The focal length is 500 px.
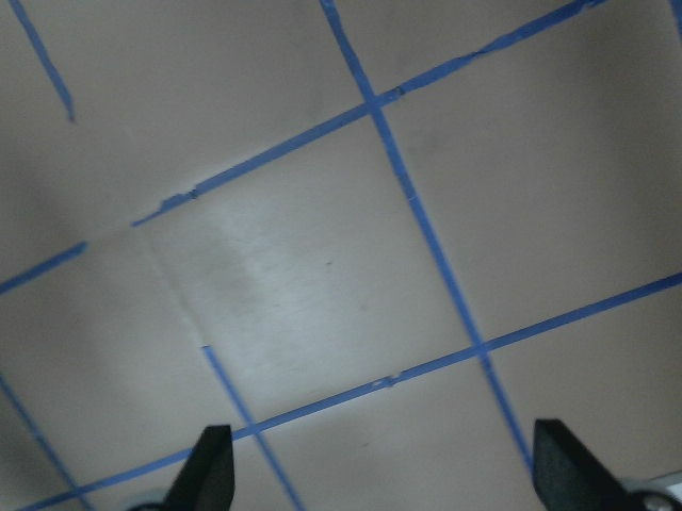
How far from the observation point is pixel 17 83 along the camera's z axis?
1.451 ft

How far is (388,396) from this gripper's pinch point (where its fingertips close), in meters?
0.337

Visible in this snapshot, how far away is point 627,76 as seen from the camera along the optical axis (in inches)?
15.13

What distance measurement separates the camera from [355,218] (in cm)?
44.1

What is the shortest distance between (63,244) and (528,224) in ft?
1.426

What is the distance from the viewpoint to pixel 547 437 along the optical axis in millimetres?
135

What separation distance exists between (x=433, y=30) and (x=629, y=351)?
32.8cm

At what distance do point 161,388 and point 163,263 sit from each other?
0.449 feet

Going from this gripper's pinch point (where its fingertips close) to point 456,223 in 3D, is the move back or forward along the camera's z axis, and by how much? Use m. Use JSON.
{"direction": "forward", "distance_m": 0.271}

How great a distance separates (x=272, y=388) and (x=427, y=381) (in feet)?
0.507

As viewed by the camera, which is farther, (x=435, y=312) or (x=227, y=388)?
(x=227, y=388)

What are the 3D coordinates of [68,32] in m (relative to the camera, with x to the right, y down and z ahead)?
(-0.237, -0.193, 0.425)

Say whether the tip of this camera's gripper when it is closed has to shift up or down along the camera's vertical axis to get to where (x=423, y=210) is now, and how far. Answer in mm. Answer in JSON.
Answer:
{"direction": "up", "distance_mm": 97}

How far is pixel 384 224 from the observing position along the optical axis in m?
0.439

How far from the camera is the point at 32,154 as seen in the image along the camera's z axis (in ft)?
1.508

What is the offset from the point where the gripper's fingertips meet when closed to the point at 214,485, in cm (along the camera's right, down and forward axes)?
(-4.5, 0.1, -3.4)

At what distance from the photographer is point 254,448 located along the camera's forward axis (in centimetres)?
52.2

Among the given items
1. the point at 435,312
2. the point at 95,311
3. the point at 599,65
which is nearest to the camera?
the point at 599,65

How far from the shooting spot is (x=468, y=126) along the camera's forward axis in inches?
16.07

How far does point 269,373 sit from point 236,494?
15.8cm

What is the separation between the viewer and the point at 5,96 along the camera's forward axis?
44.7 centimetres

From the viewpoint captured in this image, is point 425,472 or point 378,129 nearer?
point 378,129

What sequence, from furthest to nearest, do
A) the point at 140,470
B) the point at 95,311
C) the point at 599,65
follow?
the point at 140,470
the point at 95,311
the point at 599,65

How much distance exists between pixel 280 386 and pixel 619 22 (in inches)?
16.94

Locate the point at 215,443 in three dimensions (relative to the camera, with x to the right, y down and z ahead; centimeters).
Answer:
(-3.4, 5.1, 13.3)

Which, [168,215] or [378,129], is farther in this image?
[168,215]

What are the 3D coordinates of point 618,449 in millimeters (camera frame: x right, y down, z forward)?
(264, 186, 472)
